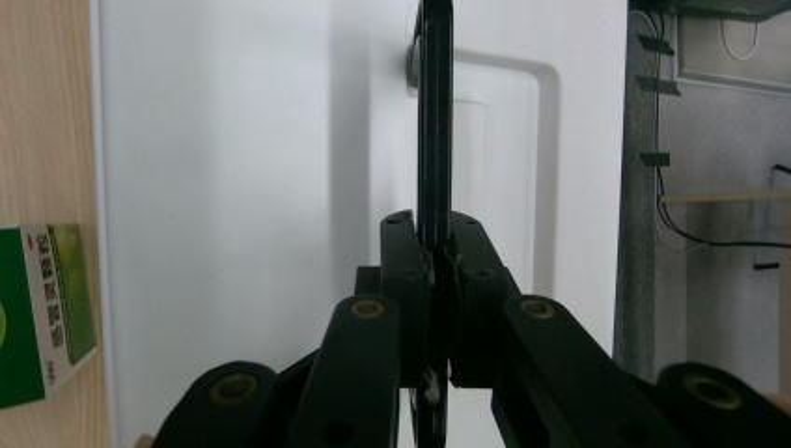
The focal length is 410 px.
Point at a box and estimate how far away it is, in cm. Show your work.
Pixel: (47, 336)
Endpoints: (48, 226), (48, 396)
Span in pixels = 396 - 226 = 170 px
Physical span ≈ 8.7 cm
Distance = focal length × physical span / span in pixels = 410 × 8.7 / 170 = 21.0 cm
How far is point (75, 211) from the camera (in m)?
0.26
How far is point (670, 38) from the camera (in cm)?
130.1
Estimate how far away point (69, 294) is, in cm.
23.1
